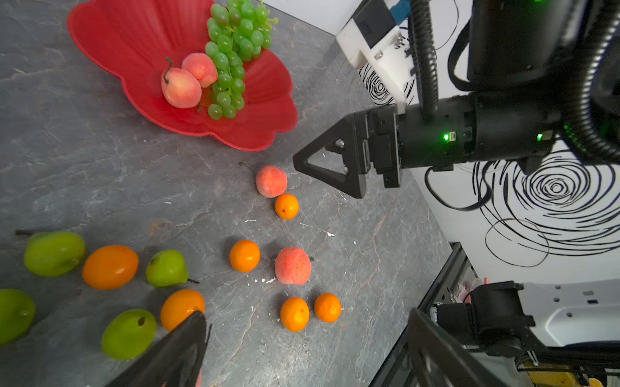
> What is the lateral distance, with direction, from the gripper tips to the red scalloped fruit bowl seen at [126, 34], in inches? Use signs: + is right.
-8.3
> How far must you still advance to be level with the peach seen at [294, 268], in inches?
4.8
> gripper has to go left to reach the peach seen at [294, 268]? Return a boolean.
True
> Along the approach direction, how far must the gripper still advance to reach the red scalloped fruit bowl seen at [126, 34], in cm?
24.2
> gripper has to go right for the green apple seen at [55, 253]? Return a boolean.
False
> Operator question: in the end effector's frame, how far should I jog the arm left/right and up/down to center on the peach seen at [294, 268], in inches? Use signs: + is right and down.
-0.6, 3.6
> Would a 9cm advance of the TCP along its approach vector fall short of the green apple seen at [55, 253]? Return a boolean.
False
